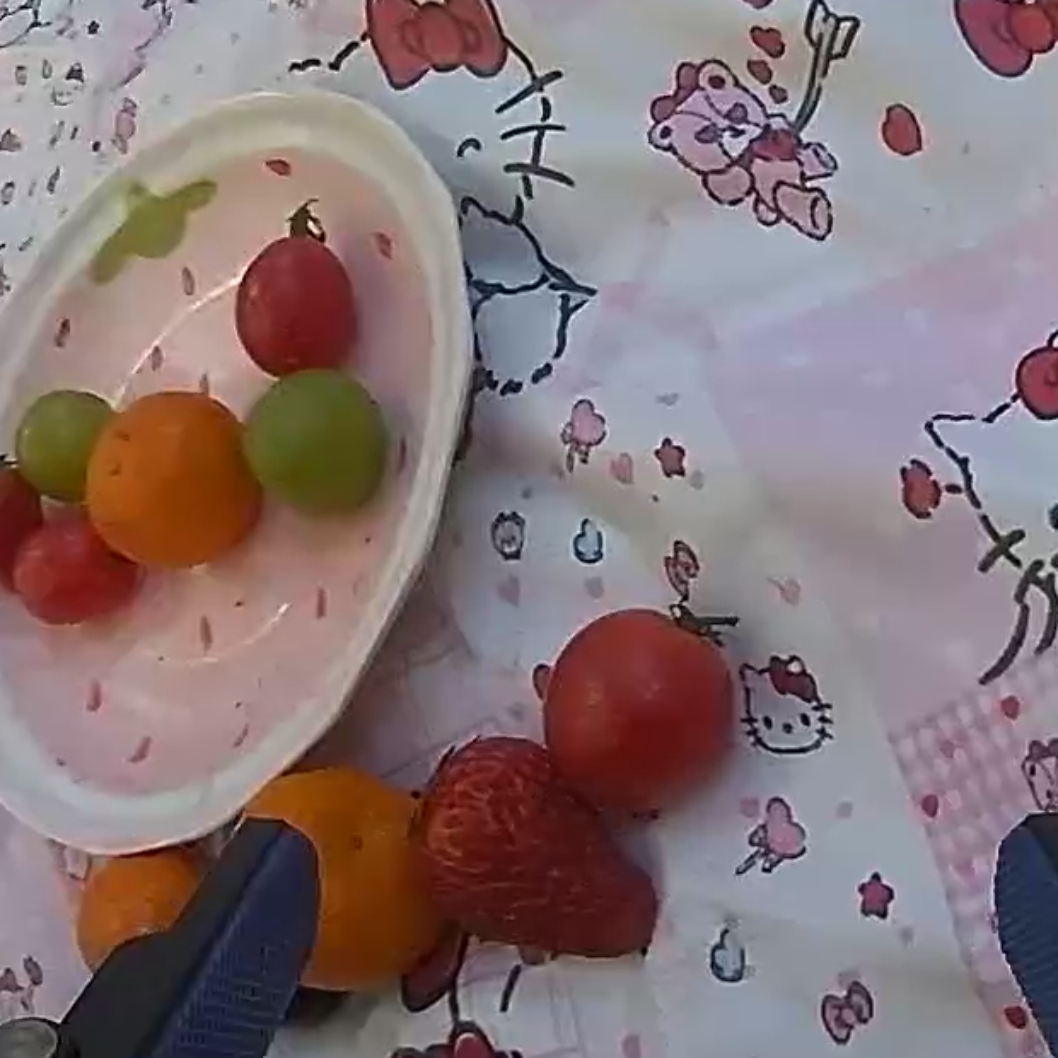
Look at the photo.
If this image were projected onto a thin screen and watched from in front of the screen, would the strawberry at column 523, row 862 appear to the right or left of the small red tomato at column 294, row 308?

right

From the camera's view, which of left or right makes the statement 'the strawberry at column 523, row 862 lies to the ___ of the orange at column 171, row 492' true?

right

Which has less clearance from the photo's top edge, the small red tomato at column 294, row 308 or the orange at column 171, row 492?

the small red tomato

